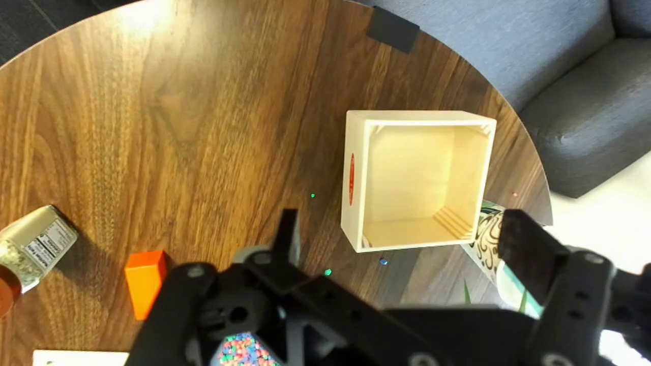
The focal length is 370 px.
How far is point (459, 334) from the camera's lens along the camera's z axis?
0.086 m

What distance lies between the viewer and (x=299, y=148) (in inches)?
15.23

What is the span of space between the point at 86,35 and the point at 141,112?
0.073m

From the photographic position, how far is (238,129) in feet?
1.203

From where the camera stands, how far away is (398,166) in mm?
416

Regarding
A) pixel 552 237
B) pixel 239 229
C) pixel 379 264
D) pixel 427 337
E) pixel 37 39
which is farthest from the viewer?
pixel 37 39

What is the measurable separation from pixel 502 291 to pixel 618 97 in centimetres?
107.5

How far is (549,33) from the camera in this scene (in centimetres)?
114.3

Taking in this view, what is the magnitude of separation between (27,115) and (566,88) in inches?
53.78

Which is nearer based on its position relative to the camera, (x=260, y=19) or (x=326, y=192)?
(x=260, y=19)

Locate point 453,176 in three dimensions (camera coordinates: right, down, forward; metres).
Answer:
(0.143, -0.010, 0.425)

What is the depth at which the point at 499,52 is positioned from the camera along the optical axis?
1.137 metres

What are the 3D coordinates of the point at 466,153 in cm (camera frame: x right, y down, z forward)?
(14.8, -3.4, 40.1)

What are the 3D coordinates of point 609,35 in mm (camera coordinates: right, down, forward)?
(893, -473, 1187)

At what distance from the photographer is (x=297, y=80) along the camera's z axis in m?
0.363

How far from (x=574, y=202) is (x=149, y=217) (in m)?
1.372

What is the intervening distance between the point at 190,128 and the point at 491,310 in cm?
32.4

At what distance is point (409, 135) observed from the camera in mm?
406

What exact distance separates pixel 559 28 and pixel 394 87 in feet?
3.465

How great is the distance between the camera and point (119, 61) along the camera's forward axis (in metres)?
0.325

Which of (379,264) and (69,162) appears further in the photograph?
(379,264)

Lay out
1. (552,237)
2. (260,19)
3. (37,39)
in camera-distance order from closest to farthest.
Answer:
(552,237)
(260,19)
(37,39)

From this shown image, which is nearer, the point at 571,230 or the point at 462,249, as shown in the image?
the point at 462,249
